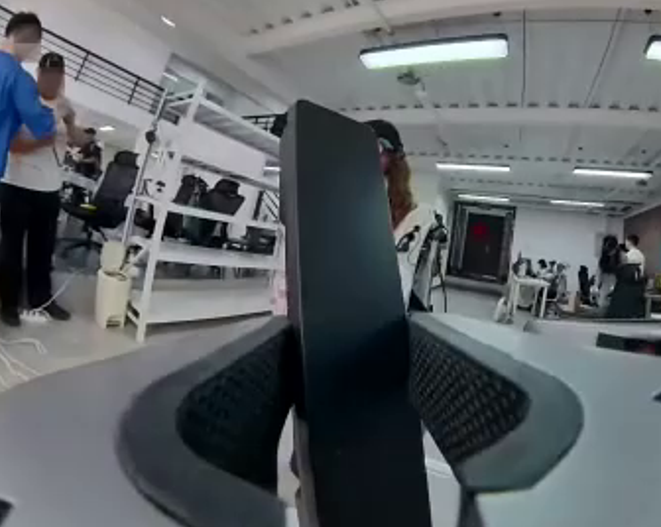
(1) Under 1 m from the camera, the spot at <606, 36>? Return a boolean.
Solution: false
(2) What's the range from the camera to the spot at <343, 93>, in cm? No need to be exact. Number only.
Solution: 348
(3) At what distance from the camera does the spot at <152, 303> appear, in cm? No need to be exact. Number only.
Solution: 228
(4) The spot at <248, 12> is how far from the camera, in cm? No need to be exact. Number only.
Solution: 205
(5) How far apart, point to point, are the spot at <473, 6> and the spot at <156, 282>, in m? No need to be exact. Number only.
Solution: 3.43
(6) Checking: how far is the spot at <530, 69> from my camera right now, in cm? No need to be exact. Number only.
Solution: 205
